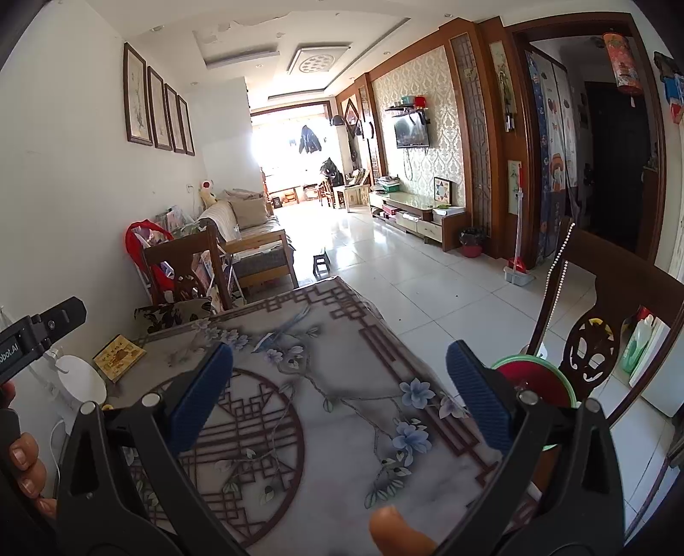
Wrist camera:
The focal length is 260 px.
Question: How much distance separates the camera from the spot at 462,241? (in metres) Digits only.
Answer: 2.360

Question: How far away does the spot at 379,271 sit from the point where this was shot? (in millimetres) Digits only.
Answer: 2470

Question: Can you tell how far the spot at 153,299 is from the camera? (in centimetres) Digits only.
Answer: 105.0

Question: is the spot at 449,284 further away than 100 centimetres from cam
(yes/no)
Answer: Yes.

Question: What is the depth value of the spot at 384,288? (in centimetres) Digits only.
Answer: 217.9

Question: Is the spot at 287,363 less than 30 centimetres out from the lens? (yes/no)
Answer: No.

